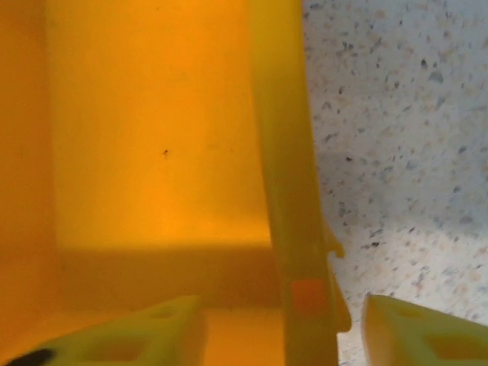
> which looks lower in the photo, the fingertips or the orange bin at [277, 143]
the fingertips
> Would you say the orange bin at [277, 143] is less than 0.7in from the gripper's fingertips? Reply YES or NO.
NO
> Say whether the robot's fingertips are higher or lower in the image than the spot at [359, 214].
lower
